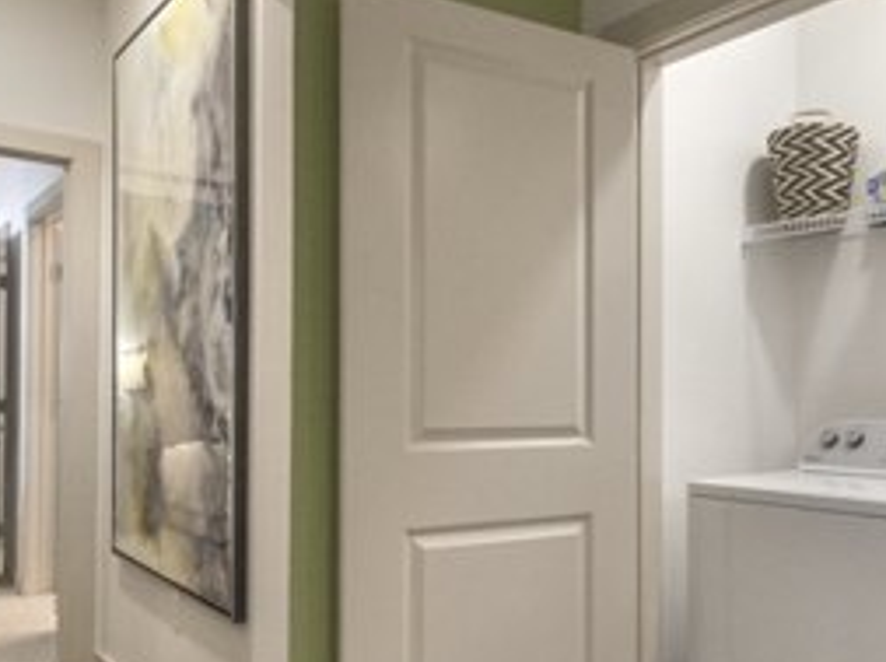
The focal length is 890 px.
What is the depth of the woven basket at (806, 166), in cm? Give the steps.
Edge pixels: (812, 110), (812, 219)
Actual size ≈ 31.5 cm
Size in the image = 219 − 110 = 109 px
Depth = focal length × actual size / size in the image = 890 × 31.5 / 109 = 257.2 cm
